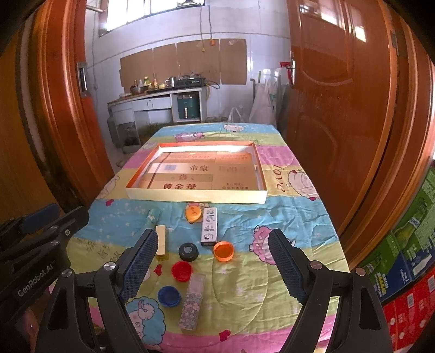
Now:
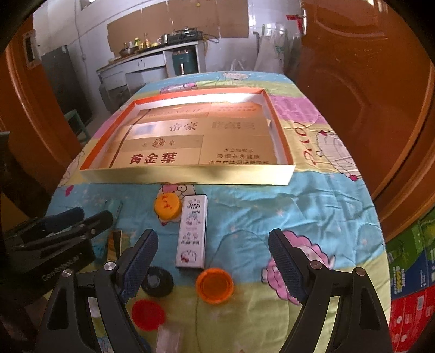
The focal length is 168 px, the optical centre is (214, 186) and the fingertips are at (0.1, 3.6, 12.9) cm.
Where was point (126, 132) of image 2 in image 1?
[156, 168]
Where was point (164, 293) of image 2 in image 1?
[193, 257]
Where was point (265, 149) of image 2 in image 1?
[251, 183]
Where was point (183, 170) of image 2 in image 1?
[201, 194]
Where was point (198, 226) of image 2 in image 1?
[213, 222]
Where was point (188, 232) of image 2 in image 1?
[207, 225]
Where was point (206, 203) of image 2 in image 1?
[217, 212]
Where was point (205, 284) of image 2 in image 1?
[218, 251]
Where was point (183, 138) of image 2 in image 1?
[199, 176]
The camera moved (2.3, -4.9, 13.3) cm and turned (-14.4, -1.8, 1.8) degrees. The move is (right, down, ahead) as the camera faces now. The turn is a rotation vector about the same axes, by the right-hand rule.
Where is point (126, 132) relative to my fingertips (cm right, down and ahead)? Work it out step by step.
Match in image 1: (156, 168)
Lens distortion: too large to triangulate
Depth ≈ 27.9 cm
Right of the camera ≈ -17.0 cm
Down from the camera ≈ -10.2 cm
From the fingertips = (right, down, depth) − fingertips = (-17.0, -10.2, 27.9) − (0.1, 3.6, 12.9) = (-17.1, -13.8, 15.0) cm
Between the fingers? no
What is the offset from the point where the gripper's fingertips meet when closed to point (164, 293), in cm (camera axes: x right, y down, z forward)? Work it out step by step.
Match in image 1: (193, 257)
Lens distortion: too large to triangulate
Depth ≈ 11.9 cm
Right of the camera ≈ -4.3 cm
Down from the camera ≈ 9.3 cm
From the fingertips = (right, down, depth) − fingertips = (-4.3, 9.3, 11.9) − (0.1, 3.6, 12.9) = (-4.4, 5.7, -1.0) cm
Between the fingers? no
